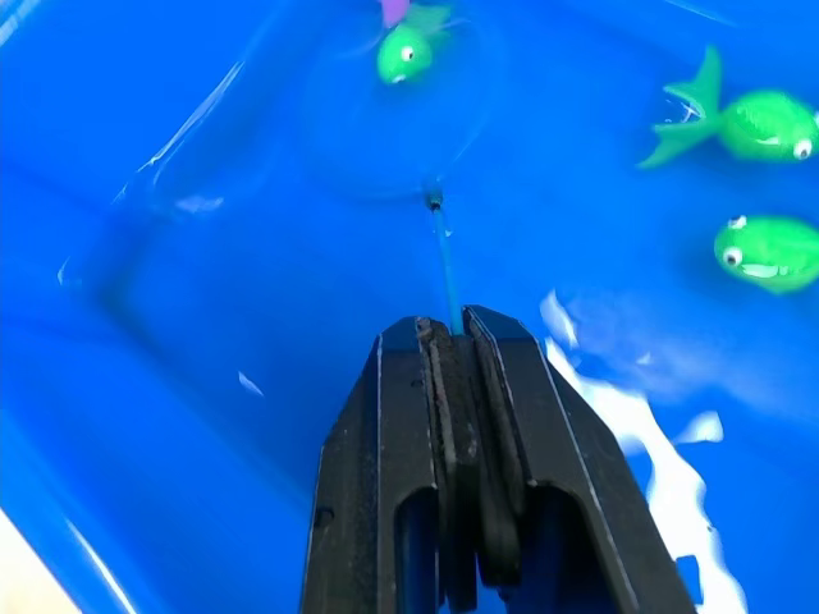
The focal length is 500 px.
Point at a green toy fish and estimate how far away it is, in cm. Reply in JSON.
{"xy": [405, 51], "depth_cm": 16.0}
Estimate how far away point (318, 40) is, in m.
0.17
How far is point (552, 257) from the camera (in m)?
0.14
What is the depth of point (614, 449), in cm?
6.1
